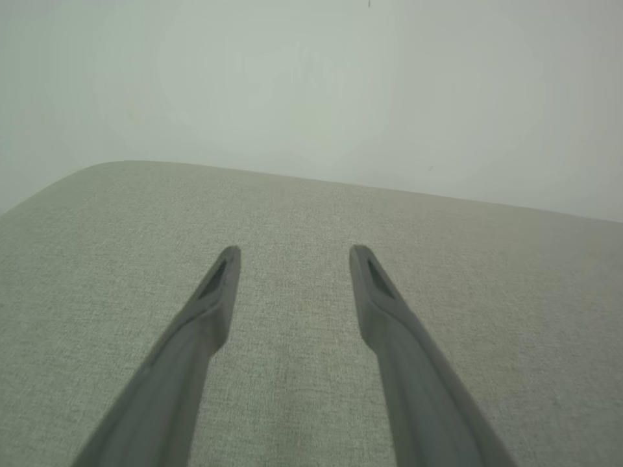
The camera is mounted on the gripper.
Q1. Judging by depth only, is point (112, 235) nearer to the viewer than point (309, 45)?
A1. yes

Q2. Estimate the distance from the camera to point (569, 373). In centimeters, please.
A2. 22.0

Q3. Kindly provide the distance between point (23, 246) and point (569, 373). In centimeters, please.
A3. 45.1

Q4. i need the depth for point (369, 420)
In centimeters, please.
A4. 17.7

Q5. How far does point (78, 226) sit from point (369, 420)? In centimeters, please.
A5. 30.6

Q6. how far away is point (23, 246) from the camera in this shot
In centimeters, please.
A6. 25.9

Q7. How much is the distance from point (112, 235) to point (309, 45)? In centimeters, please.
A7. 44.4

